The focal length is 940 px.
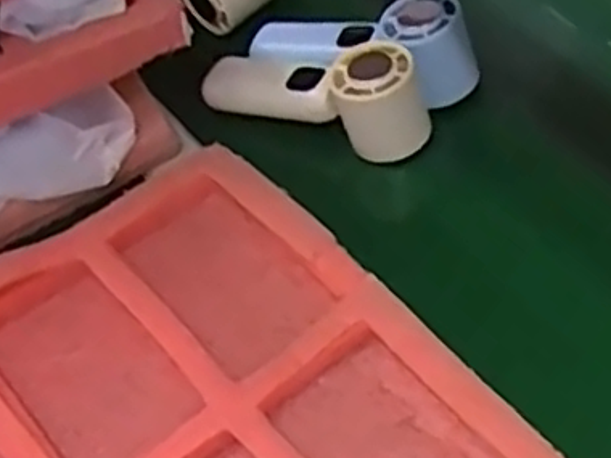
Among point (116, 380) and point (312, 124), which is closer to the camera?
point (116, 380)

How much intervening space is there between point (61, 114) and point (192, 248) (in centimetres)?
11.3

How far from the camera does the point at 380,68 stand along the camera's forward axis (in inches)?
23.38

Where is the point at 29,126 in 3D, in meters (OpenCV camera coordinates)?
(-0.158, -0.059, 0.592)

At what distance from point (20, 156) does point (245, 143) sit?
155 mm

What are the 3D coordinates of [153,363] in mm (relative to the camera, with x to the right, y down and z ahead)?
(-79, 74, 521)

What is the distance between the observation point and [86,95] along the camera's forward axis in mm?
600

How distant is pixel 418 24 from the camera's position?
0.621m

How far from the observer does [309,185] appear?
0.676 metres

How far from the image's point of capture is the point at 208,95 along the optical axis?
669mm

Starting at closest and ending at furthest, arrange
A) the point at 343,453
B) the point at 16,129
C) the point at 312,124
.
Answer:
the point at 343,453, the point at 16,129, the point at 312,124

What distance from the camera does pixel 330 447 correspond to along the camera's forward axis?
1.567 ft

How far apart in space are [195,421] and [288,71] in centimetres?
26.4

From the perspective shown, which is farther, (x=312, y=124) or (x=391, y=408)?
(x=312, y=124)

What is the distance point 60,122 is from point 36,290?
101 millimetres

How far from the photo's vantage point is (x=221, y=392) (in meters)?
0.491

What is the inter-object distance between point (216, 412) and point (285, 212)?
0.144m

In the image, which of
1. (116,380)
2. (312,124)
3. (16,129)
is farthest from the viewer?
(312,124)

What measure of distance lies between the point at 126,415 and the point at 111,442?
0.016 m

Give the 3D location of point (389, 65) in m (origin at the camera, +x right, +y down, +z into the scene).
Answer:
(0.054, -0.100, 0.587)

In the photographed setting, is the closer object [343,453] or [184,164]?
[343,453]

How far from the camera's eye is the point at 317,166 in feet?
2.203

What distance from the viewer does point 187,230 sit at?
0.587 meters
